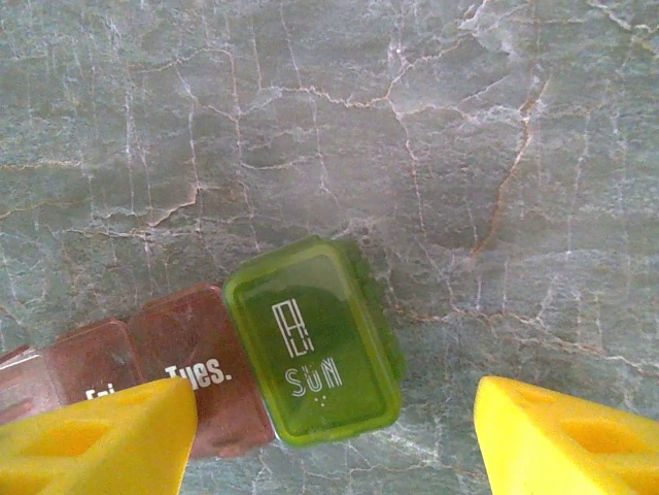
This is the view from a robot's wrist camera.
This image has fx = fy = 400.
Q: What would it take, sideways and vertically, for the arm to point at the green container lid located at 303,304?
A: Just 0.007m to the left and 0.025m up.
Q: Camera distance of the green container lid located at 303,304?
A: I'd estimate 0.082m.
